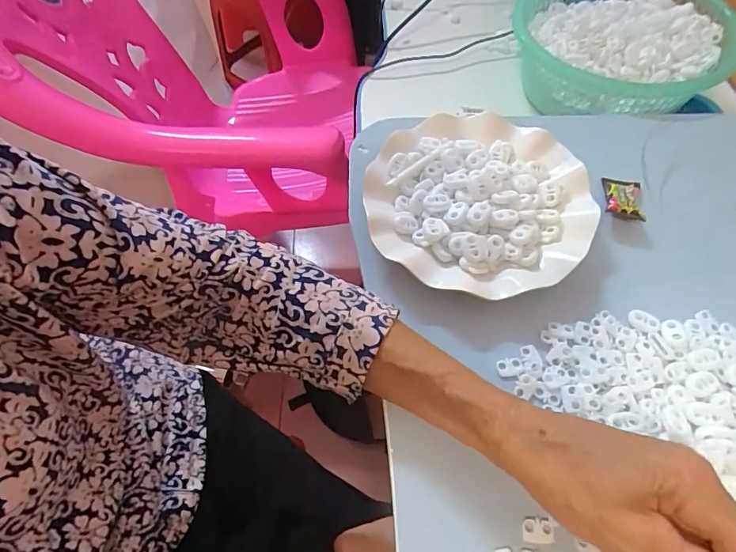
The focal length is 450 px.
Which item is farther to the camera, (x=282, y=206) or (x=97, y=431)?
(x=282, y=206)

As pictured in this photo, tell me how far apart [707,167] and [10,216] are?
20.60 inches

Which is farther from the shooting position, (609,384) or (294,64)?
(294,64)

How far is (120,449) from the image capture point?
34.3 cm

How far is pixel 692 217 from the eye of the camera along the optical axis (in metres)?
0.382

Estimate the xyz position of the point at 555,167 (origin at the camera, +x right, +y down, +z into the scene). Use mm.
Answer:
(161, -93, 383)

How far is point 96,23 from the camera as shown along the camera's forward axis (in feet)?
2.460

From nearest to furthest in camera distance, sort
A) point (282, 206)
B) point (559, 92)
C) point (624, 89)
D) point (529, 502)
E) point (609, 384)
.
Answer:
point (529, 502) → point (609, 384) → point (624, 89) → point (559, 92) → point (282, 206)

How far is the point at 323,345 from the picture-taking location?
0.933 feet

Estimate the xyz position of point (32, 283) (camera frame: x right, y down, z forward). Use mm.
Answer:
(-164, 4, 219)

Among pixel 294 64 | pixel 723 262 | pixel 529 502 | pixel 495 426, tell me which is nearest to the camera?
pixel 495 426

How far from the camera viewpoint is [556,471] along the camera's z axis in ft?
0.699

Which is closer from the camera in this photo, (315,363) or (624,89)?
(315,363)

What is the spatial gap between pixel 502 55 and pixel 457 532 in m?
0.623

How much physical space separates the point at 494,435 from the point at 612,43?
49.8cm

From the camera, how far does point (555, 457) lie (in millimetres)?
215

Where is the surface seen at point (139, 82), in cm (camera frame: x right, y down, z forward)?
(-41.3, -35.0, 80.7)

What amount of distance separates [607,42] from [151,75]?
0.763m

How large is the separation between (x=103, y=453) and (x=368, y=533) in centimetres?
24.5

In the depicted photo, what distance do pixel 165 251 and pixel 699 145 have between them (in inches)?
18.64

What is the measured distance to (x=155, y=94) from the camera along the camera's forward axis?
0.835 m

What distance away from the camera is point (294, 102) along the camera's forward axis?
107.4 cm

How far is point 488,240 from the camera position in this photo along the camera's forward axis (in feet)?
1.116
